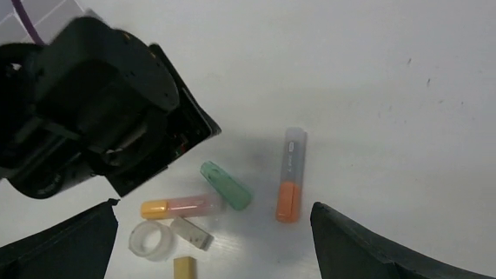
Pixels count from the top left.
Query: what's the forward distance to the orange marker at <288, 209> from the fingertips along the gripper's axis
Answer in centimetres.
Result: 12.8 centimetres
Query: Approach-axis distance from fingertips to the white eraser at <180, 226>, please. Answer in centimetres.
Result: 14.1 centimetres
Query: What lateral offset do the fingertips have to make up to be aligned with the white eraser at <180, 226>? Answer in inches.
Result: 2.1 inches to the left
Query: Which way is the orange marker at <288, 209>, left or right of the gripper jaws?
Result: Right
